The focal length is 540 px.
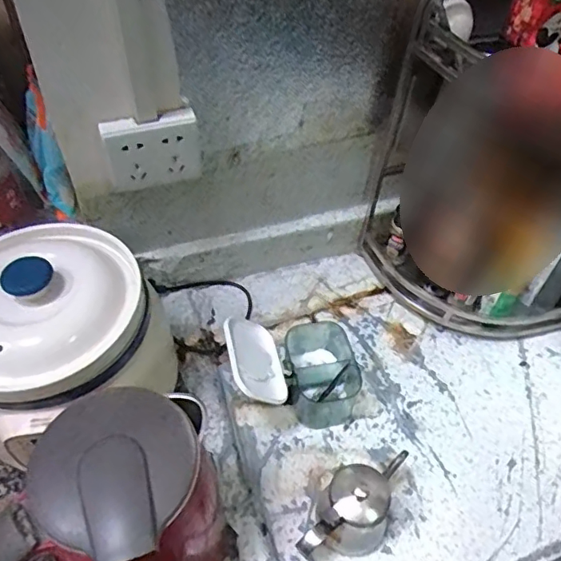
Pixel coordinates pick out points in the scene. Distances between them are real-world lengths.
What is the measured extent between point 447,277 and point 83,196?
0.52 metres

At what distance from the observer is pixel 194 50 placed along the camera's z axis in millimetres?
571

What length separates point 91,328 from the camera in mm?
530

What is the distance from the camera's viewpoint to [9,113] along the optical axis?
0.65m

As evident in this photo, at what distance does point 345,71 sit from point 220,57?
160mm

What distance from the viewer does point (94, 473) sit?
1.343 ft

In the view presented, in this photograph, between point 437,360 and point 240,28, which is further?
point 437,360

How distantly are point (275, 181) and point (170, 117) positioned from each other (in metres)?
0.19

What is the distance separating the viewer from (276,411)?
0.71 meters

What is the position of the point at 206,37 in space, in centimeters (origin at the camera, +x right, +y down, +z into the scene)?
(-7.8, -25.6, 56.4)

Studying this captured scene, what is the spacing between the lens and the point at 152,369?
57.5 cm

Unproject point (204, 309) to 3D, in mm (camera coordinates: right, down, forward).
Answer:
(-114, 43, 800)

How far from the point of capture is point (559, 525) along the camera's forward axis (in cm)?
63.1

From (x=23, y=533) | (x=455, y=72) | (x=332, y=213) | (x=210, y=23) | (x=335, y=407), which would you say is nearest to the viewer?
(x=23, y=533)

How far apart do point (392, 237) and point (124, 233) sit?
1.303 ft

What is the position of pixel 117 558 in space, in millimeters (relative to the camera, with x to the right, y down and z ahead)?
(-113, 194, 374)

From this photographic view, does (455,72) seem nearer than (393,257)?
Yes

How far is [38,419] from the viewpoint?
519 millimetres

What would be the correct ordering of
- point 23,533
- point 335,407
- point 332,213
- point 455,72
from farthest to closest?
point 332,213 → point 335,407 → point 455,72 → point 23,533

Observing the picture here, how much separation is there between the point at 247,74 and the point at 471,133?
0.946 feet

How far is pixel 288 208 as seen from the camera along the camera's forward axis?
797mm

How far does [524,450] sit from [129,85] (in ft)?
2.13

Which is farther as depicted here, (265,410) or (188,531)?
(265,410)
